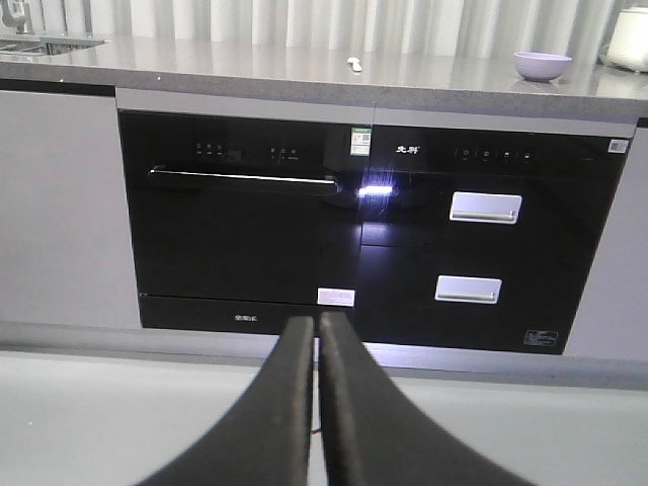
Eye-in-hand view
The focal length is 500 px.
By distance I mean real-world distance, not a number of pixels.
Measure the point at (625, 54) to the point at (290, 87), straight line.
around 1.09 m
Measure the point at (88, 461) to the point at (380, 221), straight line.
around 0.87 m
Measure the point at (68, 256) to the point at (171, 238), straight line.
around 0.28 m
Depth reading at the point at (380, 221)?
around 1.25 m
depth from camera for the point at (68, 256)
around 1.32 m
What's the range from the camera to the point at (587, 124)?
around 1.13 m
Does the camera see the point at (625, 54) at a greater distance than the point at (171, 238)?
yes
